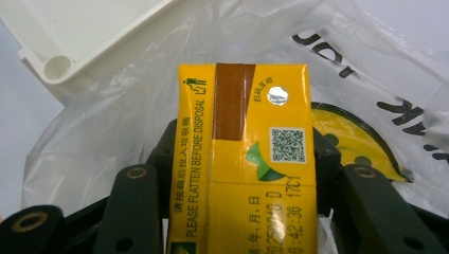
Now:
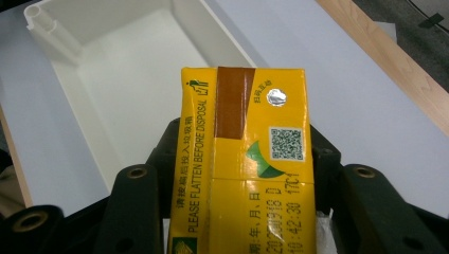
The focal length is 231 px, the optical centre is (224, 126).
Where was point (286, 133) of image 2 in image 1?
moved
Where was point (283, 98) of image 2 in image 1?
moved
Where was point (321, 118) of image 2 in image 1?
out of view
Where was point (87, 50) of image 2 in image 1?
out of view
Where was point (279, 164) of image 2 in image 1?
moved
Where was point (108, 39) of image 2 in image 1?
out of view
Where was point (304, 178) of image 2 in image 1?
moved
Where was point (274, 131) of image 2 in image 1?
moved
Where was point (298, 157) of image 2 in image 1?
moved
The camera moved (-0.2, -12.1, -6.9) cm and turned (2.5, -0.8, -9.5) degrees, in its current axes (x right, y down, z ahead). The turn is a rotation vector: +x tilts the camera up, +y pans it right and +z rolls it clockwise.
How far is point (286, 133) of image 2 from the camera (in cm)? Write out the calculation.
Same point in image 1: it moved, so can't triangulate
Estimated depth ≈ 7.6 cm
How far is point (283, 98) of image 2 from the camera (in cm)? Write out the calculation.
Same point in image 1: it moved, so can't triangulate
Estimated depth ≈ 8.0 cm
